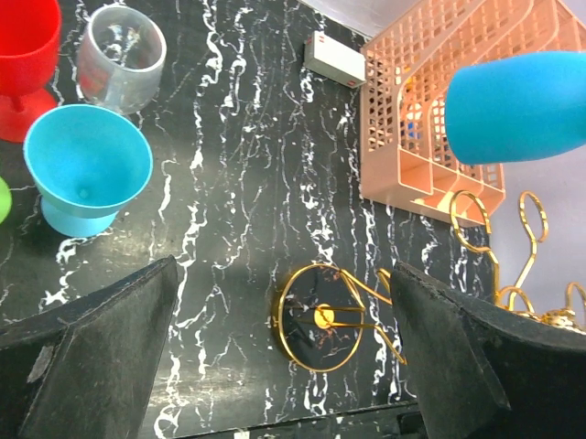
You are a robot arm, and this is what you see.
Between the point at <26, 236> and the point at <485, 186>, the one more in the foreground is the point at <26, 236>.
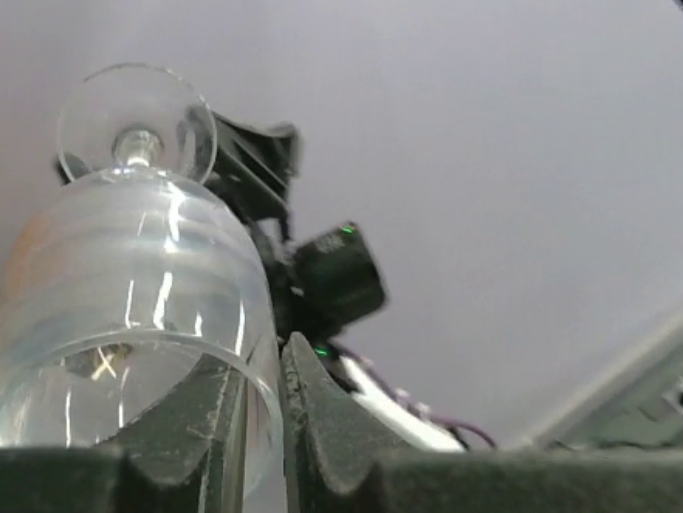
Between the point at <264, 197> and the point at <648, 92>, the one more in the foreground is the point at <264, 197>.
